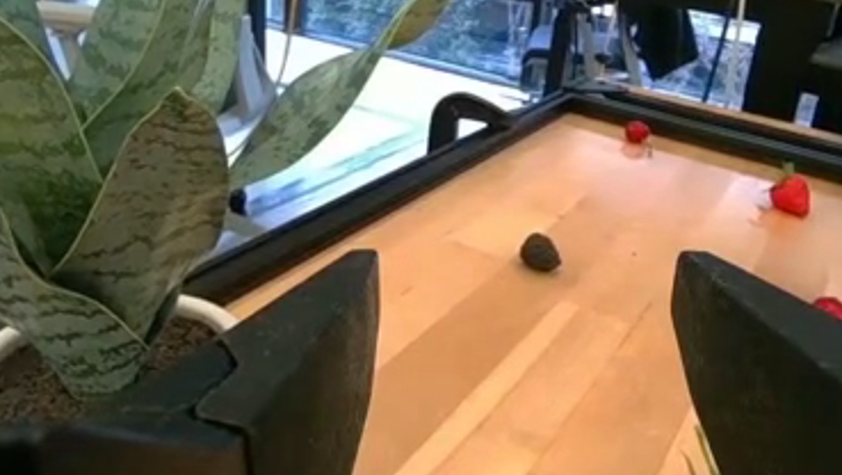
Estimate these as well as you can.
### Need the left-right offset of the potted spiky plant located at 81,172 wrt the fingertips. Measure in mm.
Left: 107 mm.

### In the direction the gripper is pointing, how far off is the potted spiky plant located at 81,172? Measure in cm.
7.6 cm.

